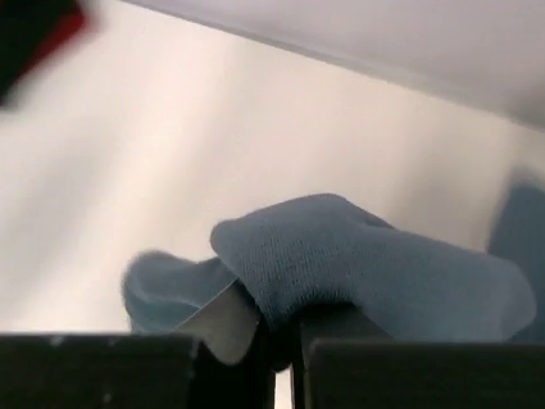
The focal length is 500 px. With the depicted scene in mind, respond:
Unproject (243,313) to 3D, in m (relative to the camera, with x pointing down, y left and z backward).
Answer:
(0.019, 0.005, -0.088)

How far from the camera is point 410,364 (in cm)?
3.4

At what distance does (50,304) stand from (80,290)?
0.033 meters

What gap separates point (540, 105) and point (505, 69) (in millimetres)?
69

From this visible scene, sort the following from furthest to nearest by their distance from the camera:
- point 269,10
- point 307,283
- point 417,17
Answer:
point 269,10 → point 417,17 → point 307,283

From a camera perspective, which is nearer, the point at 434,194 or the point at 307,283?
the point at 307,283

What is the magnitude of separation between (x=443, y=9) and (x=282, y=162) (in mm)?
234

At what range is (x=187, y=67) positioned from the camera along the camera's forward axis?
2.075 feet

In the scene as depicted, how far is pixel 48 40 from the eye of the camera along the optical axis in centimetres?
62.5

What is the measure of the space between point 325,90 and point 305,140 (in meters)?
0.072

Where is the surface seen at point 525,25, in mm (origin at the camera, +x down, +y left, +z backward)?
(-172, -242, -462)

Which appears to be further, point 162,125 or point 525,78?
point 162,125

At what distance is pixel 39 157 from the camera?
1.992ft

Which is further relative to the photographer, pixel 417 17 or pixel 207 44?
pixel 207 44

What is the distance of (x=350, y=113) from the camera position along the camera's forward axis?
23.17 inches

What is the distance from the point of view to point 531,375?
0.033 metres

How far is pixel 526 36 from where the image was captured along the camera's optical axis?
18.66 inches

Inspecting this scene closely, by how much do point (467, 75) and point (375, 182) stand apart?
0.164 meters

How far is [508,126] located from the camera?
0.564 metres

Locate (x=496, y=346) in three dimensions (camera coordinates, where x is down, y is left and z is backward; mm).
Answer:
(10, -16, -34)

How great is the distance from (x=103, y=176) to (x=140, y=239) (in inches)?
3.68

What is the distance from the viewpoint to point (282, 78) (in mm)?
614

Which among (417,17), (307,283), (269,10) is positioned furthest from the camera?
(269,10)
